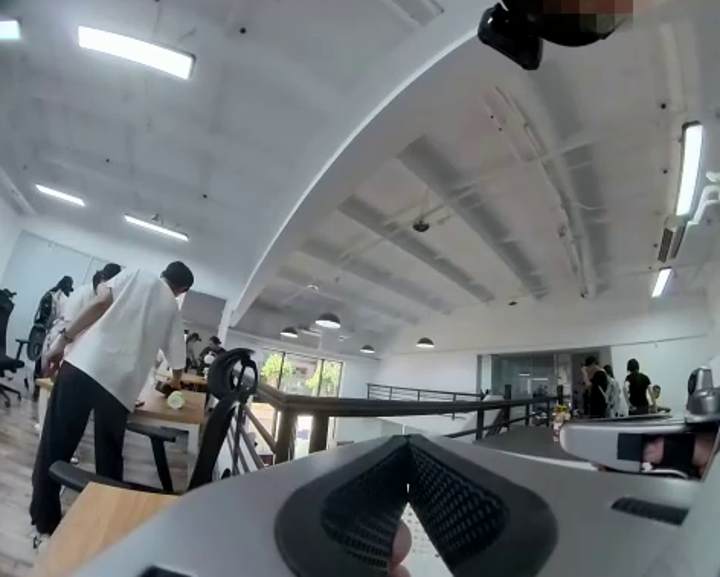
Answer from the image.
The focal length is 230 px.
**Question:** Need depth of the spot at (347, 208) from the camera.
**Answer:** The distance between the lens and the spot at (347, 208) is 3.78m.

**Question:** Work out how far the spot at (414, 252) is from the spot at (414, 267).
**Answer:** A string stretched from the spot at (414, 252) to the spot at (414, 267) would measure 0.85m.

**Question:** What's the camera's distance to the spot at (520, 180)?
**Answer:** In this image, the depth of the spot at (520, 180) is roughly 2.47m.

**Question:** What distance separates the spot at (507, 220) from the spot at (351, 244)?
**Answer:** A string stretched from the spot at (507, 220) to the spot at (351, 244) would measure 3.02m.

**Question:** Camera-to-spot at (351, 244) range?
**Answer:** In this image, the depth of the spot at (351, 244) is roughly 4.91m.

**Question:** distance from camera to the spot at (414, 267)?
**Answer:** Relative to the camera, the spot at (414, 267) sits at a depth of 5.34m.

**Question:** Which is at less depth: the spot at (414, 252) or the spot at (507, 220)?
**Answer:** Of the two, the spot at (414, 252) and the spot at (507, 220), the one nearest the camera is the spot at (507, 220).

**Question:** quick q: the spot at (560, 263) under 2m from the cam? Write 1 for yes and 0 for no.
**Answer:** 0

